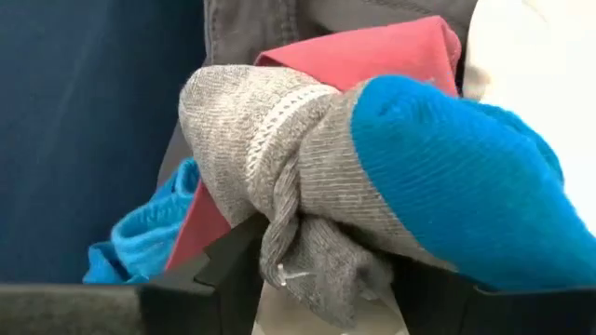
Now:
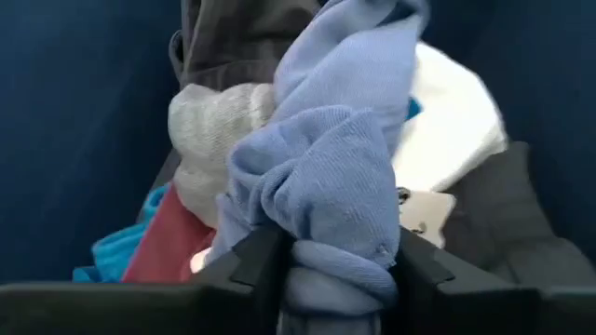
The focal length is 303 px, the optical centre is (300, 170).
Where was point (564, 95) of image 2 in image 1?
out of view
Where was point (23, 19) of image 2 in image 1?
out of view
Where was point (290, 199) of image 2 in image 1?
moved
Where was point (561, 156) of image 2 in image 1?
out of view
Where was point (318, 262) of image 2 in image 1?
moved
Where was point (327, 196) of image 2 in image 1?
moved
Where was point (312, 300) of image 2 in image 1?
moved
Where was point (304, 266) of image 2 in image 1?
moved
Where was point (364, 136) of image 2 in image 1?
moved
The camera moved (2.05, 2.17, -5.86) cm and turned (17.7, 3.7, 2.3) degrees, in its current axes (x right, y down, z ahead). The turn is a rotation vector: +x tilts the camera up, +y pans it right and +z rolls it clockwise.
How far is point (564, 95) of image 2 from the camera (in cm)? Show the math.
Same point in image 1: out of view, so can't triangulate
Estimated depth ≈ 16.9 cm
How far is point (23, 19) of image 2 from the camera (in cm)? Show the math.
Same point in image 1: out of view, so can't triangulate
Estimated depth ≈ 14.4 cm
